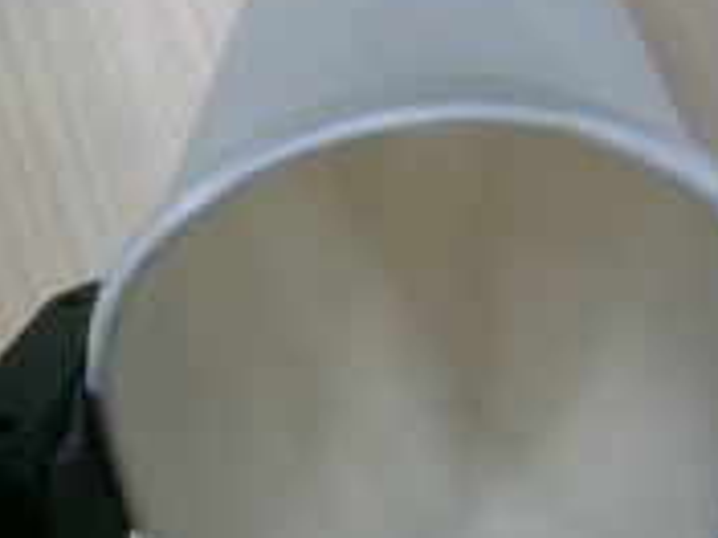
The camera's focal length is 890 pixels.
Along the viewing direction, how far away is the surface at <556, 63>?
0.060 meters
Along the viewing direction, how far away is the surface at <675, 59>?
0.181 meters
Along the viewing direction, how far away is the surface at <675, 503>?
0.078 meters
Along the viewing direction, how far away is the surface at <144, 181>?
0.205 meters
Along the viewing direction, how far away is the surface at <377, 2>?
0.067 meters
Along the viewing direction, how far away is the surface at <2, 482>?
0.064 meters
